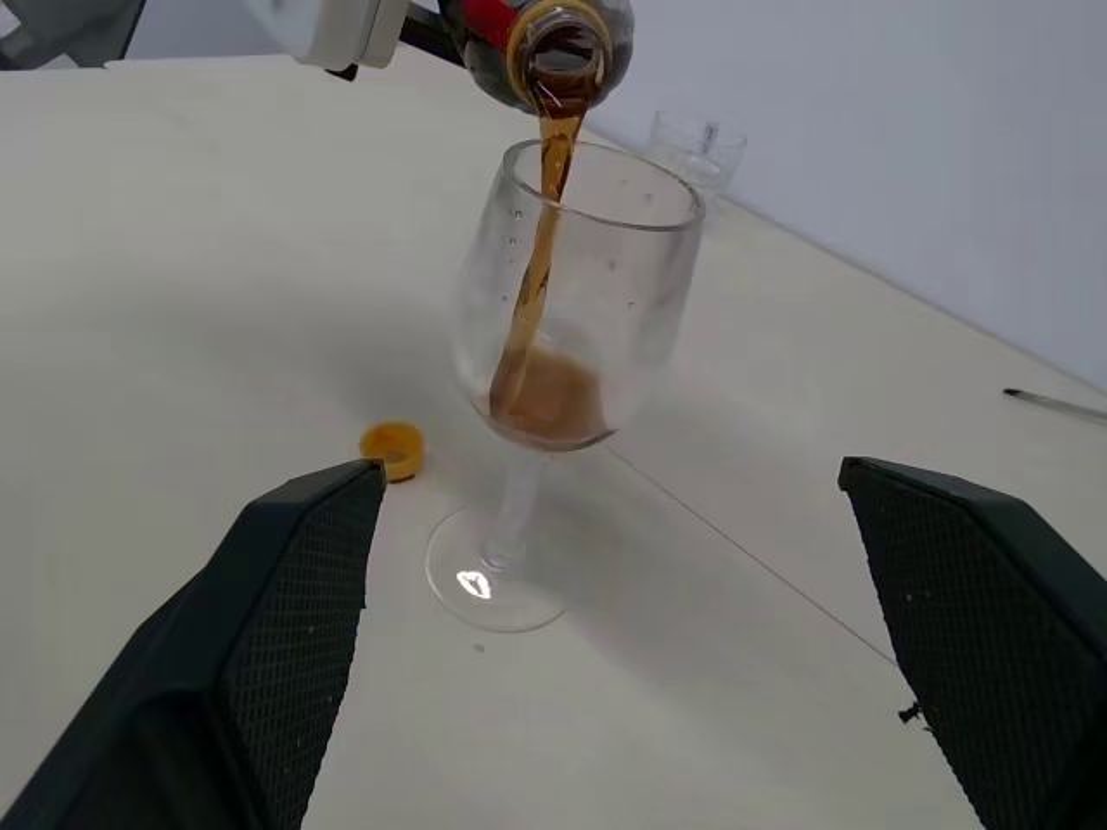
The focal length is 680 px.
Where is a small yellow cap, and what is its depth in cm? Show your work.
Pixel: (393, 441)
Opposite edges: (373, 427), (420, 471)
Size in the image = √((420 - 373)² + (471 - 427)²) = 64 px
Physical size ≈ 3.1 cm
Depth = focal length · physical size / size in the image = 680 · 3.1 / 64 = 32.9 cm
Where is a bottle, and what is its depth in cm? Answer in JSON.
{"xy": [563, 51], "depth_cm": 18.8}
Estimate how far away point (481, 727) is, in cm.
23.8
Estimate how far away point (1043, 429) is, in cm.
49.2
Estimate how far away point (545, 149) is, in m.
0.19
